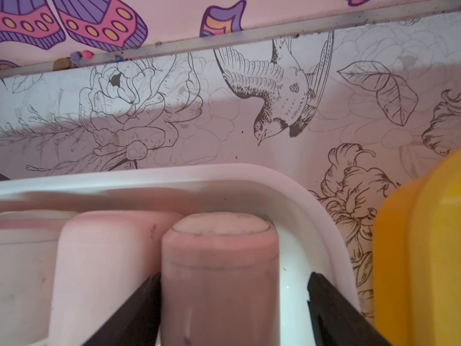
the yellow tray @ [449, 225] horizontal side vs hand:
Right
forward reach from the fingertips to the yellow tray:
44 millimetres
